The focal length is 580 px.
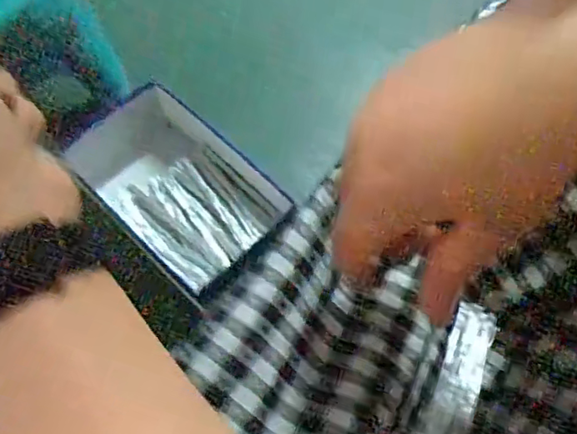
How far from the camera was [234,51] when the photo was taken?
2.584 ft

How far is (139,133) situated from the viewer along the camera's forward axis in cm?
82.0

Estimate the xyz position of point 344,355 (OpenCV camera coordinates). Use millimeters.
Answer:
(28, 69, 288)

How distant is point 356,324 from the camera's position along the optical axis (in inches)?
11.72

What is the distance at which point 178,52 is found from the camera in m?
0.775

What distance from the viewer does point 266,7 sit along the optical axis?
76.0 centimetres

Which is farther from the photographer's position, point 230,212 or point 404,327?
point 230,212

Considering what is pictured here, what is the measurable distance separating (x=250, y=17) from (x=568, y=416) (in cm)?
62.4

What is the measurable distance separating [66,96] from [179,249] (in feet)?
0.847

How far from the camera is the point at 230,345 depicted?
0.259 meters

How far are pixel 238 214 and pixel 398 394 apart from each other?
506mm

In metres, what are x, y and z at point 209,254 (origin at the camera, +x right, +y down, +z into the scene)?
(-0.100, 0.047, 0.740)

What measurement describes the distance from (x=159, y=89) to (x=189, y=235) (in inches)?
8.23

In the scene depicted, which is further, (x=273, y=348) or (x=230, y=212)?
(x=230, y=212)

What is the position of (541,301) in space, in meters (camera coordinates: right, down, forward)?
(0.142, 0.047, 0.325)

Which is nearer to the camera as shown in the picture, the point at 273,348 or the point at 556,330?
the point at 273,348

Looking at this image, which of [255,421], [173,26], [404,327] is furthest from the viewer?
[173,26]

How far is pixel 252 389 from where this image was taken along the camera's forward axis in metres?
0.258

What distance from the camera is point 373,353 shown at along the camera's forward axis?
29.3 centimetres

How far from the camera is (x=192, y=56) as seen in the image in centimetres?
78.3

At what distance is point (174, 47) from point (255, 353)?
600 millimetres

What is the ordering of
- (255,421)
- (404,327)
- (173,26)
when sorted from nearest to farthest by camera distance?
(255,421) → (404,327) → (173,26)

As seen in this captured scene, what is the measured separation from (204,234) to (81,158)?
0.213 metres
